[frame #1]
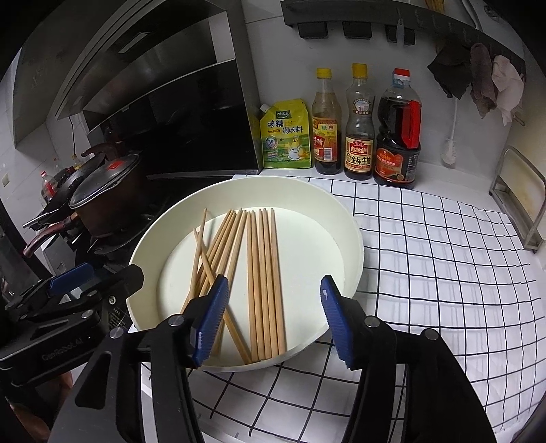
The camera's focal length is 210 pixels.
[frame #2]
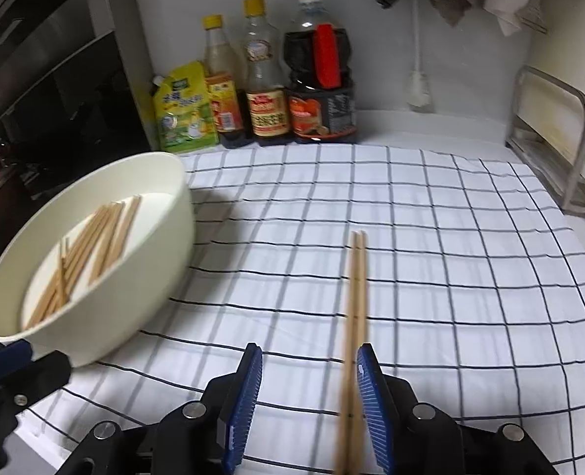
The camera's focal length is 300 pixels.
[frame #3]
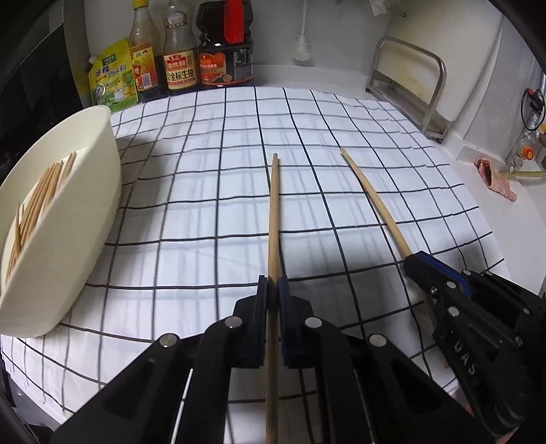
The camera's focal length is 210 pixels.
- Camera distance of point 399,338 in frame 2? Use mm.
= 200
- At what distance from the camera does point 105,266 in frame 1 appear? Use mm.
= 340
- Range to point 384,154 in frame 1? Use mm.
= 358
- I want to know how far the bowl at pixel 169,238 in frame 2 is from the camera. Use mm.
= 233
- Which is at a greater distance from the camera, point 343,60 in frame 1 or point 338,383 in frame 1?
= point 343,60 in frame 1
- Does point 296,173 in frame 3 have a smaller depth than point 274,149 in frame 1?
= Yes.
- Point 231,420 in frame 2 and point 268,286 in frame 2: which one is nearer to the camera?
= point 231,420 in frame 2
